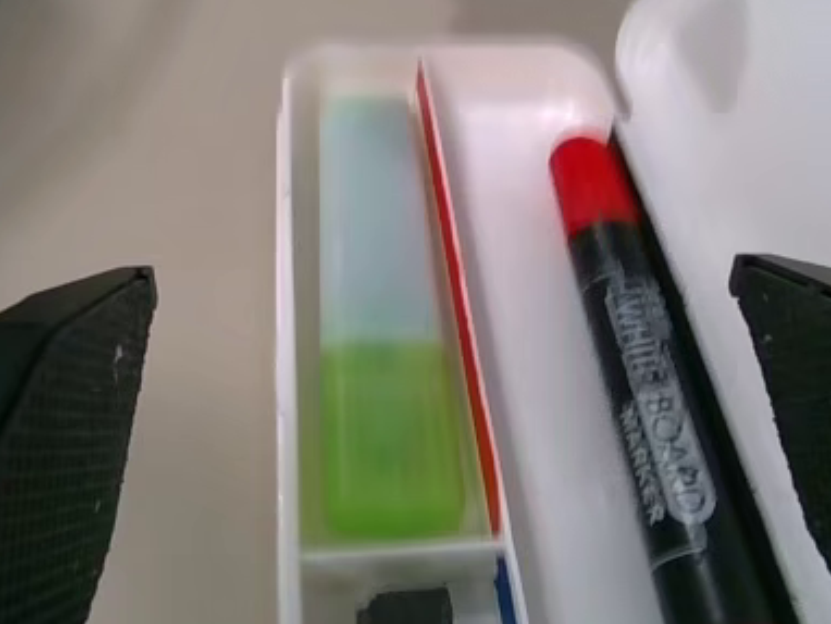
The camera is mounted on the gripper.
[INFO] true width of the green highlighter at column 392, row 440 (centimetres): 2.6
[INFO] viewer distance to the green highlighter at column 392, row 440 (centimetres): 16.4
